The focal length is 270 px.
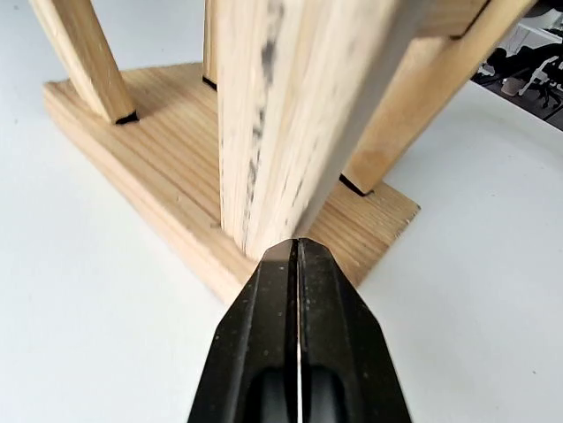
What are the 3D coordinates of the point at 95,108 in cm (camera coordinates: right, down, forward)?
(-11.1, -6.1, 16.9)

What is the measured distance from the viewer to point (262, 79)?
7.3 centimetres

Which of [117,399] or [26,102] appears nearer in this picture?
[117,399]

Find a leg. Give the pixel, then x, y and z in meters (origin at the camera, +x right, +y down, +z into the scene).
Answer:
(281, 115), at (0.000, -0.026, 0.076)

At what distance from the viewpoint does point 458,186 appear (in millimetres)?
246

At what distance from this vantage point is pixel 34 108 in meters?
0.207

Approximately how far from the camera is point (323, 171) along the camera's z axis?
82 millimetres

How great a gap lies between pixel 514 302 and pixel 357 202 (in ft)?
0.385

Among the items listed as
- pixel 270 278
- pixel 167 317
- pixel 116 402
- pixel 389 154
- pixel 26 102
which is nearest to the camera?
pixel 270 278

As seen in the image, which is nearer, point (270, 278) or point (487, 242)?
point (270, 278)

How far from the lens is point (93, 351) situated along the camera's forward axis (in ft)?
0.356

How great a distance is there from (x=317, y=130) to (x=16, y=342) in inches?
5.52

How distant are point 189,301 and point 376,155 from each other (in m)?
0.136

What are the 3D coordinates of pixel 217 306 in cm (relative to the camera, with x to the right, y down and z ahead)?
(-3.1, 4.7, 13.1)

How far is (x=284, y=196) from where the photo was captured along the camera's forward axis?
0.093 m

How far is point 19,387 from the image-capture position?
0.096 meters

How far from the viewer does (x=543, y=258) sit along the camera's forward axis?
198 millimetres

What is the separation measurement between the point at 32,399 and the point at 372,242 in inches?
6.47
